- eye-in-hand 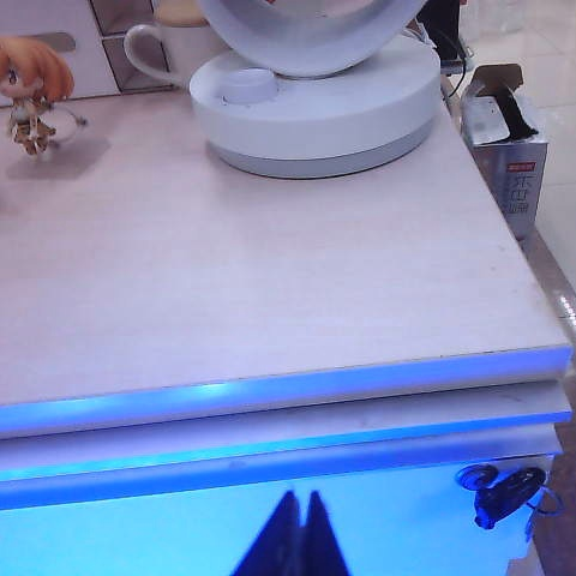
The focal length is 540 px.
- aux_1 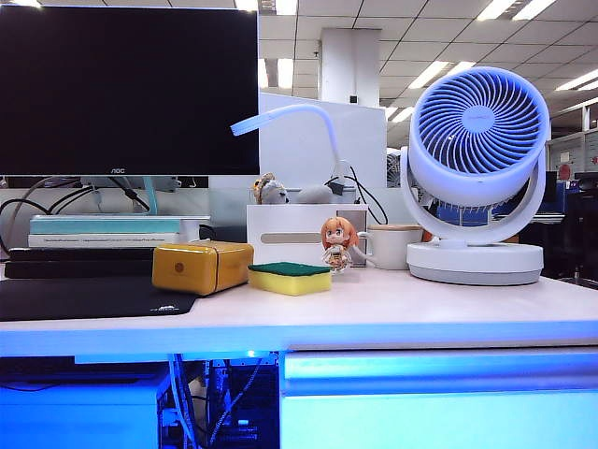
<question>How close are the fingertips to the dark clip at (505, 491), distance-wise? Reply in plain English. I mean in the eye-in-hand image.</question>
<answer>The gap from the gripper tips to the dark clip at (505, 491) is around 230 millimetres.</answer>
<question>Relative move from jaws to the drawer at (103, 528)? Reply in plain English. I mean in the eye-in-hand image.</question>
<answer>Reaching the drawer at (103, 528) means the fingers travel 132 millimetres to the left, 193 millimetres down and 125 millimetres forward.</answer>
